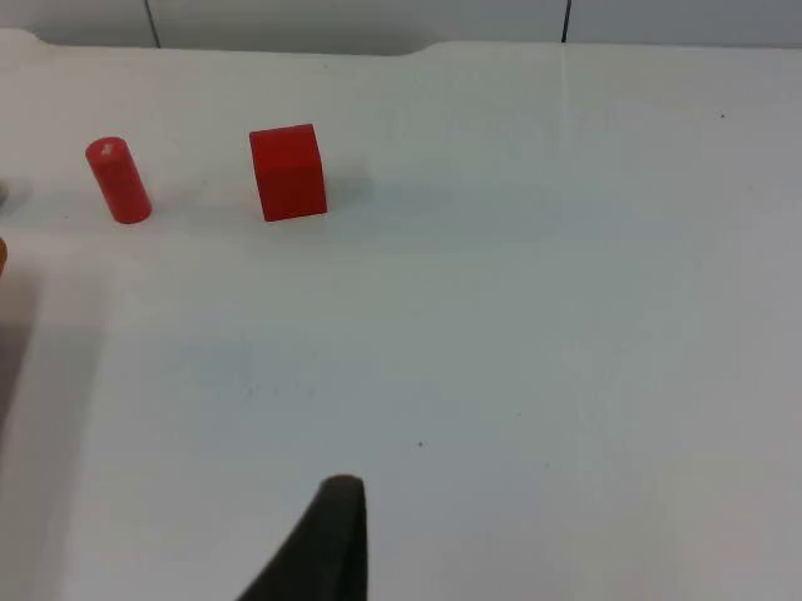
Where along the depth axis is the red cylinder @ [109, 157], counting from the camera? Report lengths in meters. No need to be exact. Approx. 0.54m
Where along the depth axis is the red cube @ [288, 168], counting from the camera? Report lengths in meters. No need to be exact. Approx. 0.54m
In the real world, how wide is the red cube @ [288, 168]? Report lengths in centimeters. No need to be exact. Approx. 5cm
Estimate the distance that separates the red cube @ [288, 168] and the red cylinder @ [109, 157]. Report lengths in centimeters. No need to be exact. Approx. 12cm
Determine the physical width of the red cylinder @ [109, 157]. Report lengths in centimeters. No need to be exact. Approx. 3cm
